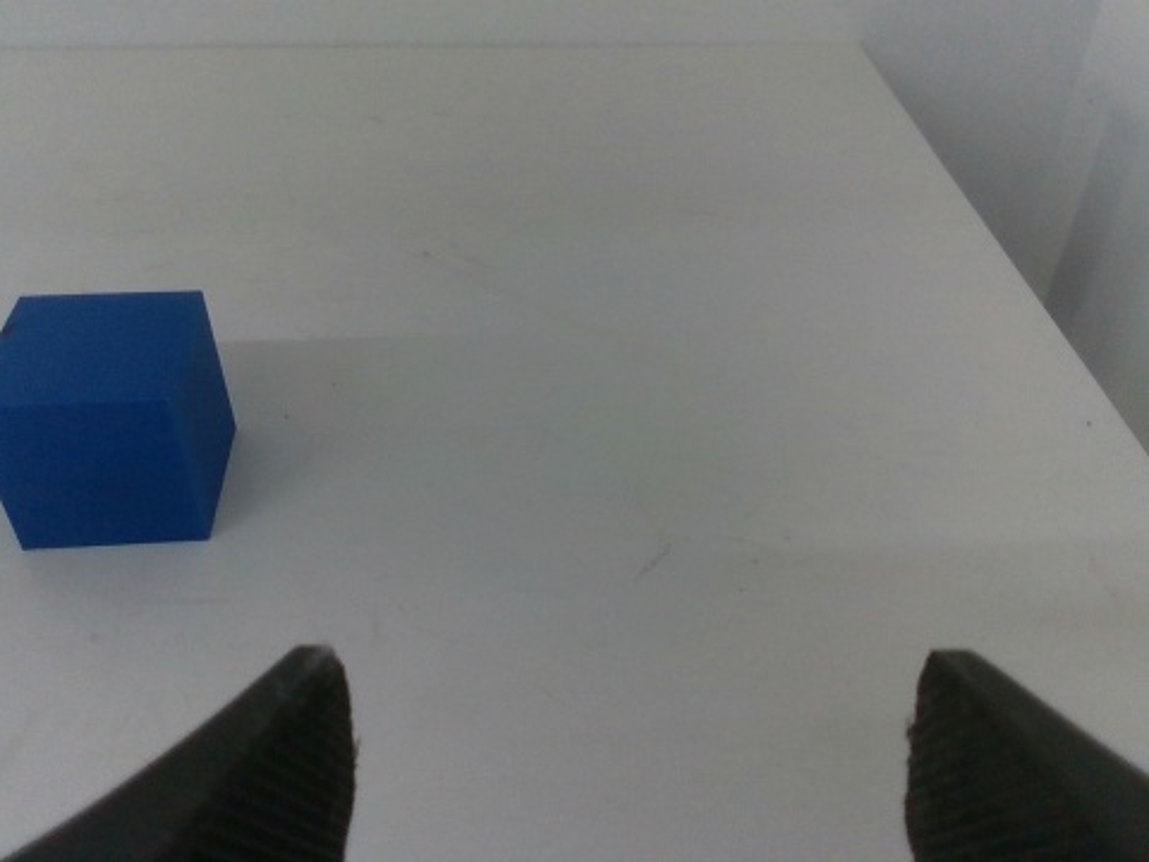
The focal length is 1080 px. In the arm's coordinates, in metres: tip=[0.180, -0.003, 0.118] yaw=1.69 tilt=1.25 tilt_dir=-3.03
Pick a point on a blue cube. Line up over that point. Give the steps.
Blue cube: at (104, 417)
Spot straight below the gripper: below the image
Offset right in the image ≈ -0.125 m
Offset up in the image ≈ 0.144 m
Image right, in the arm's axes = (cos(yaw), sin(yaw)) = (cos(1.69), sin(1.69)) = (-0.119, 0.993)
Image up, in the arm's axes = (-sin(yaw), cos(yaw)) = (-0.993, -0.119)
Move = offset right * image right + offset up * image up = -0.125 * (-0.119, 0.993) + 0.144 * (-0.993, -0.119) = (-0.128, -0.141) m
Goal = tip + move = (0.180, -0.003) + (-0.128, -0.141) = (0.052, -0.144) m
Length of the move = sqrt((-0.128)^2 + (-0.141)^2) = 0.190 m
Lined up before moving (within 0.02 m)? 0.190 >= 0.02, so no
